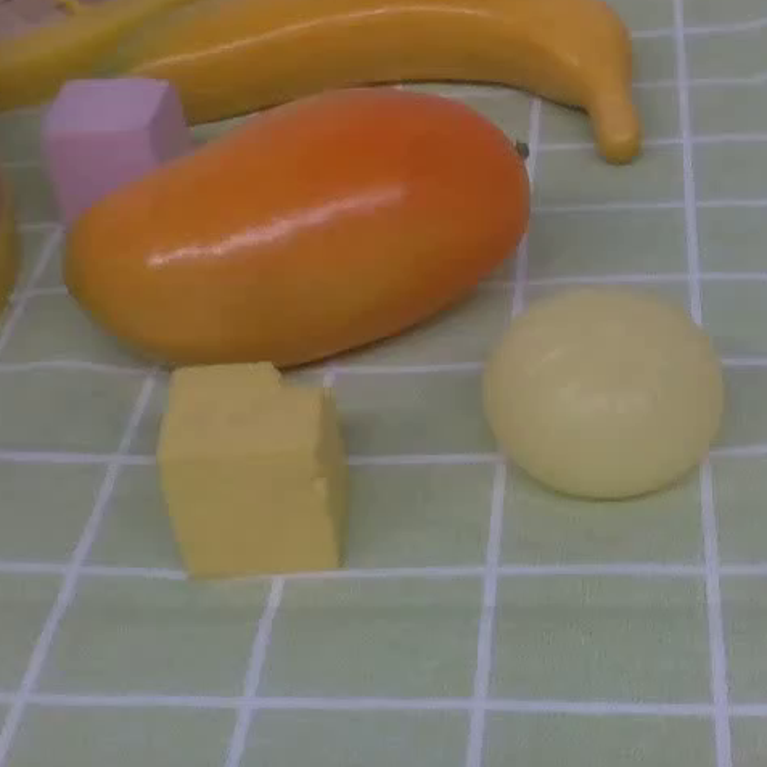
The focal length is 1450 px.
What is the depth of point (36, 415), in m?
0.39
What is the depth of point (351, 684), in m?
0.30
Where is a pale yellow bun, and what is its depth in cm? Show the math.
Pixel: (603, 393)
Endpoints: (484, 393), (724, 393)
Apparent size = 724 - 484 = 240 px
Real size ≈ 5.4 cm
Depth = focal length * real size / apparent size = 1450 * 5.4 / 240 = 32.6 cm
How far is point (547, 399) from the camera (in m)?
0.32
